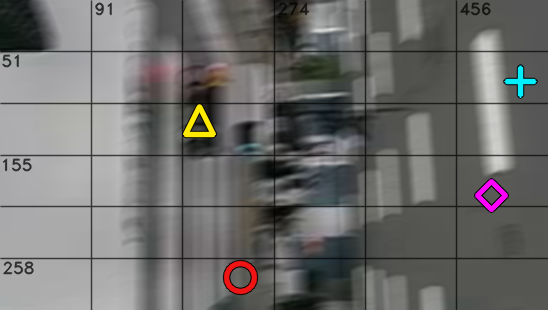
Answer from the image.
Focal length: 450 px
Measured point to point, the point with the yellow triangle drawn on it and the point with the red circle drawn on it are 3.5 m apart.
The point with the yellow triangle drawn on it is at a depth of 3.9 m.
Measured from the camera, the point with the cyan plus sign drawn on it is 3.8 m away.
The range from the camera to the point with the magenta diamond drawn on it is 4.3 m.
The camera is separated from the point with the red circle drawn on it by 6.7 m.
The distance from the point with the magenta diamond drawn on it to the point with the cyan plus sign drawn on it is 1.1 m.
